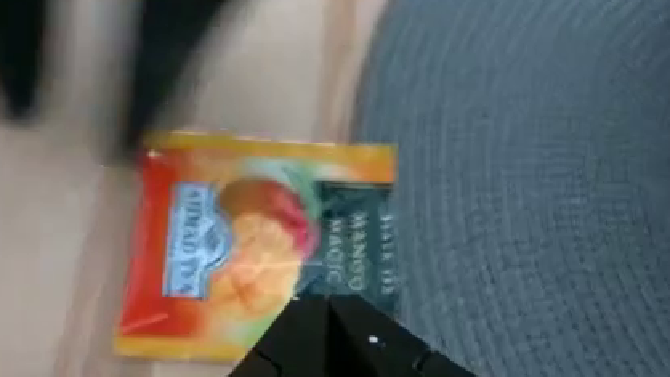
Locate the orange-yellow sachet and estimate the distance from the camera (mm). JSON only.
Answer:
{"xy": [254, 247], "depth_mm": 148}

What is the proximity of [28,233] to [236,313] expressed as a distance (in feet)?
0.200

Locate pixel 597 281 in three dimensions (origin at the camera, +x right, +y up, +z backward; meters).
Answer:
(0.081, -0.029, -0.171)

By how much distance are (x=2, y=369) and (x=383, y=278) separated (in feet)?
0.346

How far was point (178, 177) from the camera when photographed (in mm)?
150

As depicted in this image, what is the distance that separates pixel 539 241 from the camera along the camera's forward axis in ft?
0.560

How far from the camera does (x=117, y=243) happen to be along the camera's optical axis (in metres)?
0.139

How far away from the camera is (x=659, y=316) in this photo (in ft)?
0.561

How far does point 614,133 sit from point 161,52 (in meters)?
0.158

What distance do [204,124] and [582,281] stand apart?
127 millimetres

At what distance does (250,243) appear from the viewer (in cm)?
14.8

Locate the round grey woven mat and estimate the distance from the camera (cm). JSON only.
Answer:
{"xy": [560, 166], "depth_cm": 18.3}

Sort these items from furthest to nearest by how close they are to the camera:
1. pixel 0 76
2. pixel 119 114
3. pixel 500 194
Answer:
1. pixel 500 194
2. pixel 119 114
3. pixel 0 76

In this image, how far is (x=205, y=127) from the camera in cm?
15.8

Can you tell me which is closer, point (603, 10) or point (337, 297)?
point (337, 297)

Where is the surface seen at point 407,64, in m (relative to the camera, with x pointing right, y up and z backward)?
(0.024, 0.042, -0.183)

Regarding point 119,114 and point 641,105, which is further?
point 641,105

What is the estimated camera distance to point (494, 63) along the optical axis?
0.192 metres

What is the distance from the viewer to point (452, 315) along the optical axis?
0.155 meters
